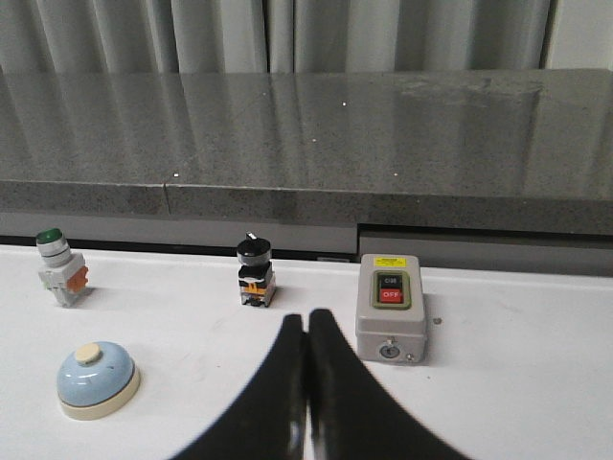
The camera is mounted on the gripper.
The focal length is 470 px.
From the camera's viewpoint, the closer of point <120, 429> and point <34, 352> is point <120, 429>.
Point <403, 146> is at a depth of 62.3 centimeters.
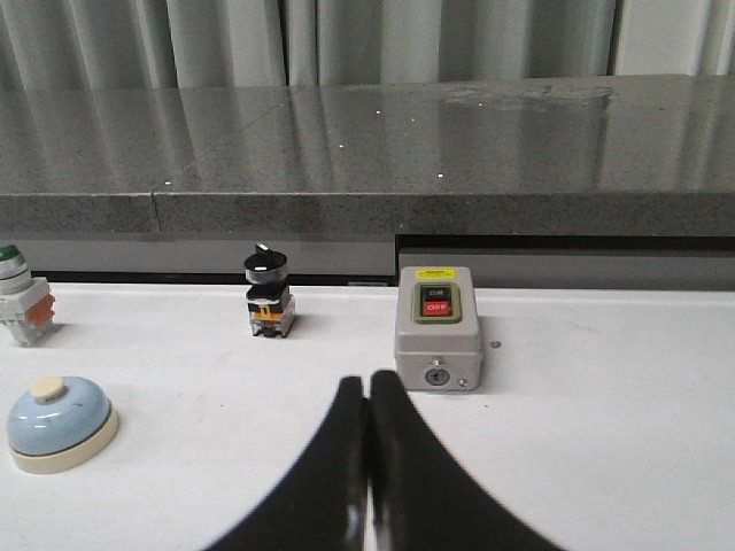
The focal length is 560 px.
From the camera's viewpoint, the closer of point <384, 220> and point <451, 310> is point <451, 310>.
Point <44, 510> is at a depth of 32.1 centimeters.
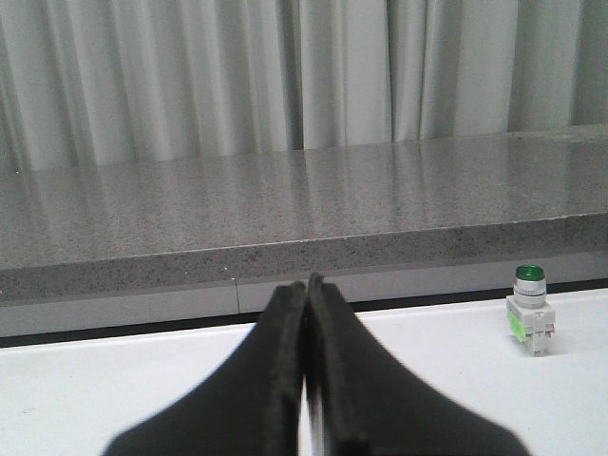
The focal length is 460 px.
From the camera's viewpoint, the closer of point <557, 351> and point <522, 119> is point <557, 351>.
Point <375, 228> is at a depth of 53.1 centimeters.
